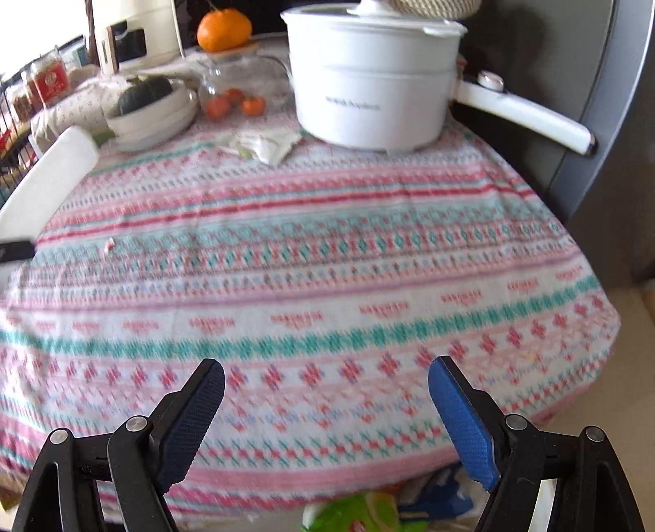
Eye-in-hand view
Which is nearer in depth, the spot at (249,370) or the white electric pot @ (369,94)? the spot at (249,370)
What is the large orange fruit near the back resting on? It is resting on top of a clear glass container.
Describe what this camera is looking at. The camera looks across a table covered with a striped cloth in pink, green and white. A white pot with a long handle, some bowls, jars and orange fruit sit toward the back. Two dark gripper fingers with blue pads reach in from the bottom of the view.
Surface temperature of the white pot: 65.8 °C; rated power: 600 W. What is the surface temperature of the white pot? 65.8 °C
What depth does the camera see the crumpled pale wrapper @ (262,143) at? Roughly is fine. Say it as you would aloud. thirty-three centimetres
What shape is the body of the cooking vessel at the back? Round, like a cylinder
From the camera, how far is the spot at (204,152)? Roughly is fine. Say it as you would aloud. thirty-two centimetres
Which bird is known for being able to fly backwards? The hummingbird
